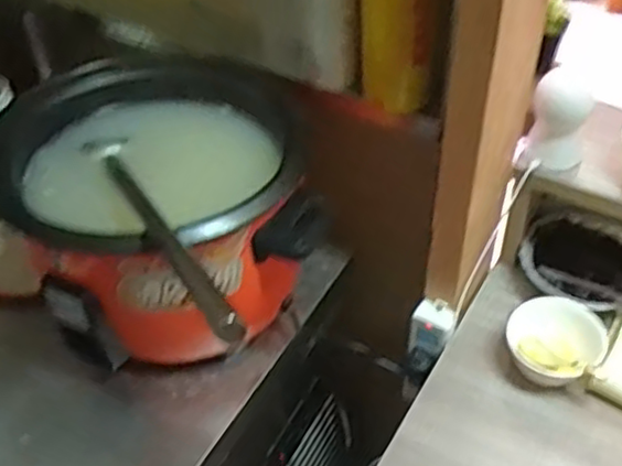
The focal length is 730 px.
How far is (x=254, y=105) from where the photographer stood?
37.14 inches

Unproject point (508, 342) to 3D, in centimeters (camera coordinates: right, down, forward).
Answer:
(25.3, 13.9, 89.8)

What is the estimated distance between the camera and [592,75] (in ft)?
5.362

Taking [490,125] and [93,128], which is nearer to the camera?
[490,125]

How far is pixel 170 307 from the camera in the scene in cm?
77.7

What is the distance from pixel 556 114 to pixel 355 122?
0.254m

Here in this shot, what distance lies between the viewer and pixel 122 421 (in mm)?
854

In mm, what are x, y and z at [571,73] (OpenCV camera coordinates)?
(572, -343, 1603)

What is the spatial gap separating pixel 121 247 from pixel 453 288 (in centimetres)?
40.2

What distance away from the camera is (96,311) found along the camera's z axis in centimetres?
79.0

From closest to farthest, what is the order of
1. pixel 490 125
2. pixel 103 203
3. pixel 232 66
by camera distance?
pixel 490 125, pixel 103 203, pixel 232 66

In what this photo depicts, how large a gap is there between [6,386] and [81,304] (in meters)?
0.190

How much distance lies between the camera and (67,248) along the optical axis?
725 mm

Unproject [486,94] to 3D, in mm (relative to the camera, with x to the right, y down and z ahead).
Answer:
(172, -131, 718)

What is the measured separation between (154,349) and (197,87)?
1.031ft

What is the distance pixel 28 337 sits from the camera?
93.9 cm

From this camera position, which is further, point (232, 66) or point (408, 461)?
point (232, 66)

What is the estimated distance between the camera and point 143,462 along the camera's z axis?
2.662 ft

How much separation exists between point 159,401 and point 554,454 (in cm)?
47.0

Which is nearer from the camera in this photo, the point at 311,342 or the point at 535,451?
the point at 535,451

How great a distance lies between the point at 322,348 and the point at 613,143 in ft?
1.602

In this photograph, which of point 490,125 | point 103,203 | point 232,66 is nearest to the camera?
point 490,125

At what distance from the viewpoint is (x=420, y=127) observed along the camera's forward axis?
99.5cm
